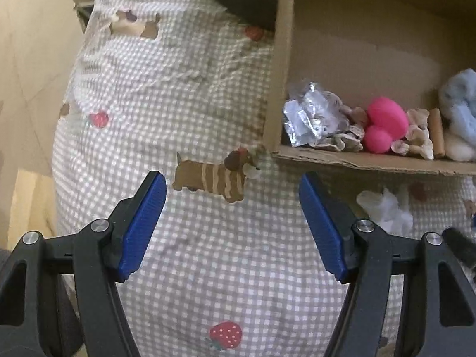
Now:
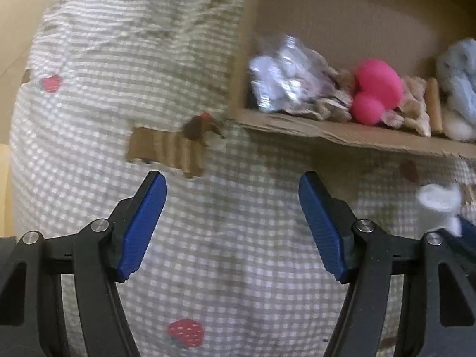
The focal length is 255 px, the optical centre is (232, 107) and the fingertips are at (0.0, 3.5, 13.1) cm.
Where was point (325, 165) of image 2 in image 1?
[345, 190]
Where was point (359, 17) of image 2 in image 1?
[369, 59]
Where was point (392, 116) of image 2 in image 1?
[399, 144]
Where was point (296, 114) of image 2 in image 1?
[318, 147]
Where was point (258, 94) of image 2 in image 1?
[288, 132]
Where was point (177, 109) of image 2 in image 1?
[218, 145]
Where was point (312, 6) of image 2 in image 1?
[329, 53]
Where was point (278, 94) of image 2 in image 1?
[303, 131]
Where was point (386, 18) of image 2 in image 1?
[394, 57]
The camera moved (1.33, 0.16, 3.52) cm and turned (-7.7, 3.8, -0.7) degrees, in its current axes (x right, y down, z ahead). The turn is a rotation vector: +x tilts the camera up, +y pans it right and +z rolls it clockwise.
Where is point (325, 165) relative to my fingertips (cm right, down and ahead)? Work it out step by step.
In image 1: (345, 190)
Lens distortion: too large to triangulate
Estimated depth ≈ 18.0 cm
Right of the camera ≈ 7.0 cm
Down from the camera ≈ 4.3 cm
Offset = (right, down, depth) - fingertips = (7.0, 4.3, 18.0) - (0.0, 3.5, 13.1) = (7.0, 0.8, 4.9) cm
Between the fingers? no
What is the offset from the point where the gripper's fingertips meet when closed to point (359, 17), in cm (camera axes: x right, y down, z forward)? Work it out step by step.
In image 1: (369, 59)
Lens distortion: too large to triangulate
Estimated depth ≈ 19.6 cm
Right of the camera ≈ 11.3 cm
Down from the camera ≈ -8.0 cm
Offset = (right, down, depth) - fingertips = (11.3, -8.0, 19.6) - (0.0, 3.5, 13.1) = (11.3, -11.5, 6.5) cm
Between the fingers? no
